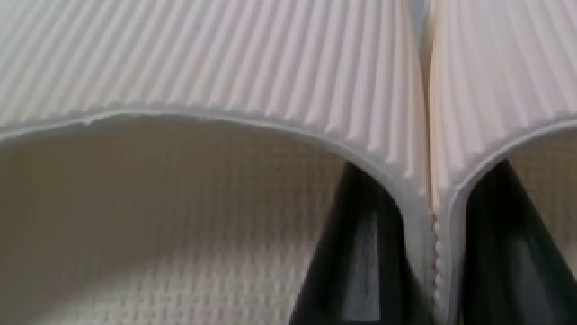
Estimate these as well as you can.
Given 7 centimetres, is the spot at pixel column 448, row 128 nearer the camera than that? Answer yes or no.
No.
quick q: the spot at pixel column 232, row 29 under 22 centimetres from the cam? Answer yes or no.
Yes.
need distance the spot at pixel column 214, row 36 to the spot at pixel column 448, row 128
A straight line from the spot at pixel column 214, row 36 to the spot at pixel column 448, row 128 would be 4.8 centimetres long.
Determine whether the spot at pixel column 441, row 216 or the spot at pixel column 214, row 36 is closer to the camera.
Comparing the spot at pixel column 441, row 216 with the spot at pixel column 214, row 36, the nearer to the camera is the spot at pixel column 441, row 216.
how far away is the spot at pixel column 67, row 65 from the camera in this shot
Seen from the camera, the spot at pixel column 67, row 65 lies at a depth of 10.9 centimetres.
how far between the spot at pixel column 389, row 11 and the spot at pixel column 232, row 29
In the real scene, the spot at pixel column 389, row 11 and the spot at pixel column 232, row 29 are separated by 3.4 centimetres, point to point.
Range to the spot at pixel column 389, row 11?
The estimated depth of the spot at pixel column 389, row 11 from the camera is 12.6 centimetres.
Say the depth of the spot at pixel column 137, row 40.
The estimated depth of the spot at pixel column 137, row 40 from the camera is 11.5 centimetres.
